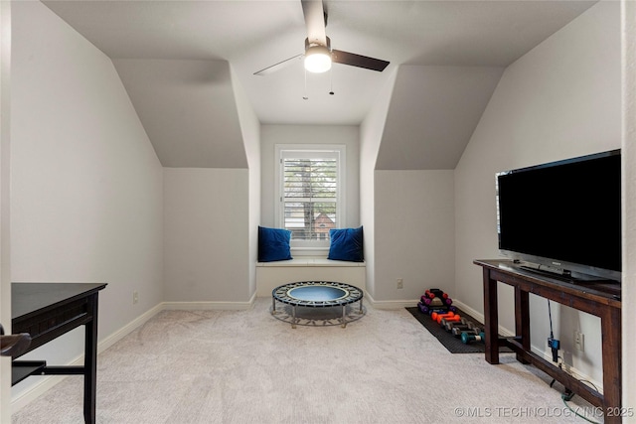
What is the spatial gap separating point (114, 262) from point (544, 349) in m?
3.56

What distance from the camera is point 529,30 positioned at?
2.17 m

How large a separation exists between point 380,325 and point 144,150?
3.01 metres

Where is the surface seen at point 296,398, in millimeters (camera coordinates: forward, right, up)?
(1842, -130, -1135)

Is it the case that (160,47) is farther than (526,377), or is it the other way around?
(160,47)

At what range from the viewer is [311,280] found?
4.07 m

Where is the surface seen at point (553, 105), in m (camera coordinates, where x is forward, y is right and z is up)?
(2.21, 1.72, 0.78)

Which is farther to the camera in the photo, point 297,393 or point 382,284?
point 382,284

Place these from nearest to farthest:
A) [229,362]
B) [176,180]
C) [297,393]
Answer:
[297,393] → [229,362] → [176,180]

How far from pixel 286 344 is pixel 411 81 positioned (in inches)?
103

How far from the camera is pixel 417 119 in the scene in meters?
3.14

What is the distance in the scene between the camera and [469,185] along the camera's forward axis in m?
3.32

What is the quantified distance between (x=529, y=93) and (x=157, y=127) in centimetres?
343

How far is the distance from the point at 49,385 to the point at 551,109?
12.9 feet

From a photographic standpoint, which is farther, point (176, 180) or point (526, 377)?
point (176, 180)

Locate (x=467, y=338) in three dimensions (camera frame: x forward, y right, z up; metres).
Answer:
(2.58, 1.27, -1.07)

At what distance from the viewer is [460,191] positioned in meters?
3.52

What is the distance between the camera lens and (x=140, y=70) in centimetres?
268

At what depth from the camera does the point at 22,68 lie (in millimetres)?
1785

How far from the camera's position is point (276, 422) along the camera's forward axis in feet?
5.35

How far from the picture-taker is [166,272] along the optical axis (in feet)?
11.6

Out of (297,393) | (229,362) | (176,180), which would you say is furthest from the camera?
(176,180)

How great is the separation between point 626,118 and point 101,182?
3013 millimetres
